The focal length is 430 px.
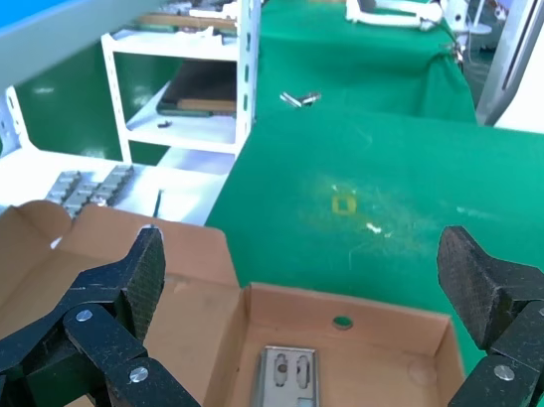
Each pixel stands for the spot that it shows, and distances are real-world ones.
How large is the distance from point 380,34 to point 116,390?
1249 mm

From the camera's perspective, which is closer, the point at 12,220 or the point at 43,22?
the point at 43,22

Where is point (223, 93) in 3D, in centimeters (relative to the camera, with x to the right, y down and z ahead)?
(-20.0, -44.8, 177.5)

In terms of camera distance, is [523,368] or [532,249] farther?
[532,249]

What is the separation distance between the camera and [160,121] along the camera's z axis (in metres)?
1.650

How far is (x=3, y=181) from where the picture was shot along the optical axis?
30.33 inches

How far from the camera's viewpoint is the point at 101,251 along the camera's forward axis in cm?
37.8

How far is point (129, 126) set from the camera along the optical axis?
161.1 centimetres

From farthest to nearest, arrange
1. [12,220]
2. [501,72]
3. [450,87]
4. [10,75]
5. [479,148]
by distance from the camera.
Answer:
[501,72] → [450,87] → [479,148] → [12,220] → [10,75]

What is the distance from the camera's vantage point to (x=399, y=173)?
625 millimetres

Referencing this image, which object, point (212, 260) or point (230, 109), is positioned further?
point (230, 109)

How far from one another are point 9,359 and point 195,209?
64.7 cm

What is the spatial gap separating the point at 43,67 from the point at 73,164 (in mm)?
666

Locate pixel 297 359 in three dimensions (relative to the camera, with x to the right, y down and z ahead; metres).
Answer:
(0.022, 0.134, 0.368)

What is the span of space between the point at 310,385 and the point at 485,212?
0.351 meters

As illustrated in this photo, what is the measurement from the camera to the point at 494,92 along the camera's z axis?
173.3 centimetres

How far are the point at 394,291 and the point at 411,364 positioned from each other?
0.287 feet

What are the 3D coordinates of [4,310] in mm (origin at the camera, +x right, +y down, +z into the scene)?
(-208, 83, 332)

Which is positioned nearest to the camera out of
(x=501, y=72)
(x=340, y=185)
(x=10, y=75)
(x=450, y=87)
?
(x=10, y=75)

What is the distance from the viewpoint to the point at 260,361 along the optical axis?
0.368 metres

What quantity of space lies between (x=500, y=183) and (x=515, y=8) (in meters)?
1.372

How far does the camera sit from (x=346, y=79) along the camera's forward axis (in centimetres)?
119.8

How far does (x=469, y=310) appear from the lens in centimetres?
13.2
